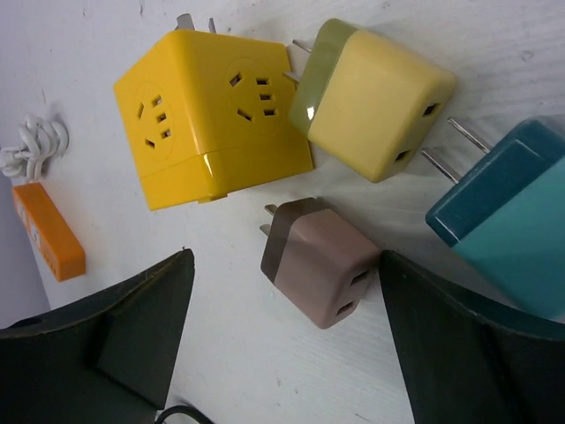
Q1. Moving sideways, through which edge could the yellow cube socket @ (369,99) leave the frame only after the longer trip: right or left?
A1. Left.

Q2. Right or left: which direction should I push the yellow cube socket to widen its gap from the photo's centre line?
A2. Right.

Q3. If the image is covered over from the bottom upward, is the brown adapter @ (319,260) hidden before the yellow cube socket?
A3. Yes.

